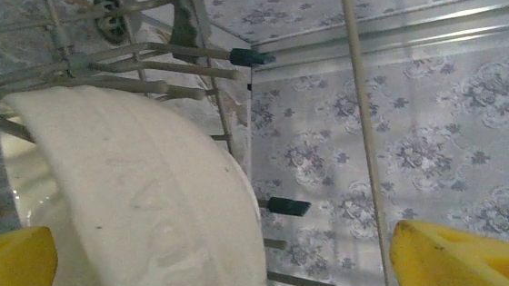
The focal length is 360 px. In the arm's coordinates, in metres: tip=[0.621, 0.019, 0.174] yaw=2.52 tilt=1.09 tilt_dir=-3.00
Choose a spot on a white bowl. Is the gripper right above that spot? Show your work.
White bowl: at (146, 207)
Where the gripper would land: (223, 240)
Error right in the picture: about -0.028 m
Error up in the picture: about 0.010 m
Picture right, in the arm's axes = (cos(yaw), sin(yaw)) = (cos(2.52), sin(2.52)) = (-0.813, 0.582)
Picture up, in the arm's axes = (-sin(yaw), cos(yaw)) = (-0.582, -0.813)
Move = error right * picture right + error up * picture up = -0.028 * (-0.813, 0.582) + 0.010 * (-0.582, -0.813) = (0.017, -0.024) m
New position = tip + move = (0.621, 0.019) + (0.017, -0.024) = (0.638, -0.005) m
Distance to move = sqrt(0.017^2 + (-0.024)^2) = 0.029 m
Lined up (within 0.02 m)? 0.029 >= 0.02, so no
